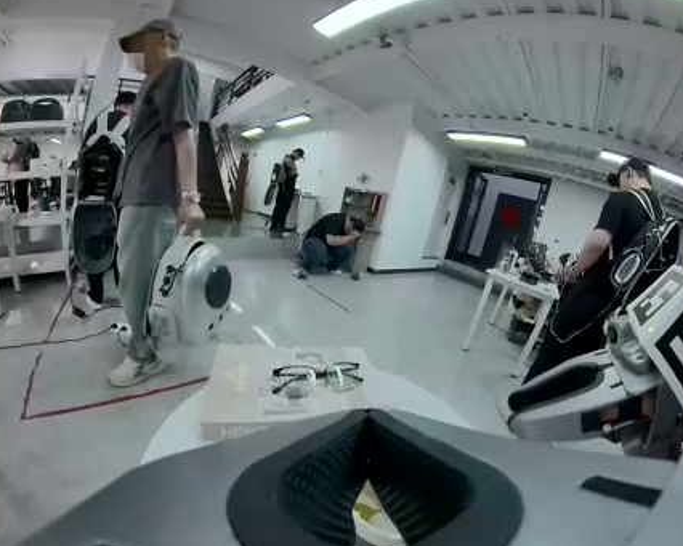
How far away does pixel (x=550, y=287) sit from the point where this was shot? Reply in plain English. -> About 5.6 feet.
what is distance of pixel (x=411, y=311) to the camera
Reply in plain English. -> Estimated at 8.9 feet.
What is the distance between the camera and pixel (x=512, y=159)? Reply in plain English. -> It's 12.2 feet away.
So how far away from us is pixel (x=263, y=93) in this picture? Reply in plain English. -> Its depth is about 12.9 feet.
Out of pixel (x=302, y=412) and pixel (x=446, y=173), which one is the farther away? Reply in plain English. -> That's pixel (x=446, y=173).
